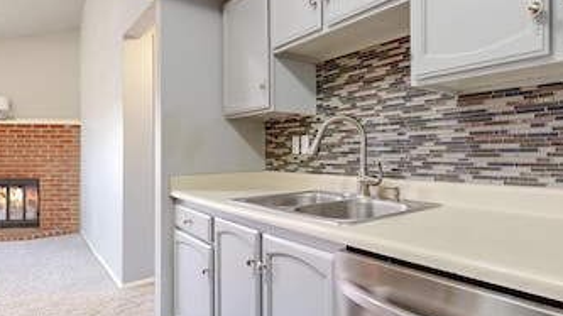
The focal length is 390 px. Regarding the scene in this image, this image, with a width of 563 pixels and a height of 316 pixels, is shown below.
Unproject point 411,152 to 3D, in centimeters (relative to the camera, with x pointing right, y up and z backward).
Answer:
(57, 2, -161)

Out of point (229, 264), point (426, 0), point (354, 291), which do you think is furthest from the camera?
point (229, 264)

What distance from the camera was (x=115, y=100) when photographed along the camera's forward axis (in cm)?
363

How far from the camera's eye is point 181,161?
2.42 m

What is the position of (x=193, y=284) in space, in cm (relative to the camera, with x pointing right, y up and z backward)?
(-40, -63, -208)

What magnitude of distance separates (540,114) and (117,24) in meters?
3.44

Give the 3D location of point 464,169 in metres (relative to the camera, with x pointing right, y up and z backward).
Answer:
(0.70, -0.05, -1.39)

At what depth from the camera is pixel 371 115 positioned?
1.81 m

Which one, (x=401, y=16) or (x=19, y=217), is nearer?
(x=401, y=16)

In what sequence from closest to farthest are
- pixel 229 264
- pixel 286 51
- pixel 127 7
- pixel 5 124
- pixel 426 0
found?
1. pixel 426 0
2. pixel 229 264
3. pixel 286 51
4. pixel 127 7
5. pixel 5 124

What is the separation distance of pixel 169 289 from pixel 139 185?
124 centimetres

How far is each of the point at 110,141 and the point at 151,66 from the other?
31.5 inches

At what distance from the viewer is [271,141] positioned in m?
2.64

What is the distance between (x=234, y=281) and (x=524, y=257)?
1.19 metres

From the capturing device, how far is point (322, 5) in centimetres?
165

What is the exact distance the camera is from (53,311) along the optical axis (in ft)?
9.75

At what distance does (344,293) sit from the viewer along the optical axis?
3.33ft

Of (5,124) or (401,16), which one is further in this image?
(5,124)

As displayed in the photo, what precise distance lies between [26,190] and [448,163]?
19.6 feet

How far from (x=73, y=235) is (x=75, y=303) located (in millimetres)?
2746

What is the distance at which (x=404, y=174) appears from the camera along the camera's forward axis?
164 cm

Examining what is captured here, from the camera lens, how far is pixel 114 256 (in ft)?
11.8
